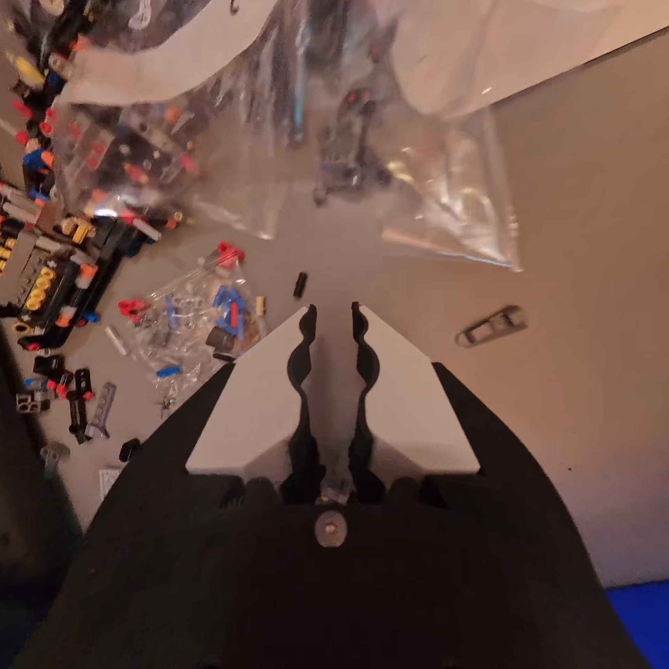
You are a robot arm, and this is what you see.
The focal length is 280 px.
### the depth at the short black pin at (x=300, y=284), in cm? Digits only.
17.7

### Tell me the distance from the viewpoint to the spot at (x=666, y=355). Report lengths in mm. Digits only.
155

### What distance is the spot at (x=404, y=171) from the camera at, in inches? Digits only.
6.6

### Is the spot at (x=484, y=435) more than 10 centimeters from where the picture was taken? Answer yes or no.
No.

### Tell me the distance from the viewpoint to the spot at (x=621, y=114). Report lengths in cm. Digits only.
15.0

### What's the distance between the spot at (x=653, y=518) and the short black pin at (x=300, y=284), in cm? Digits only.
24.8

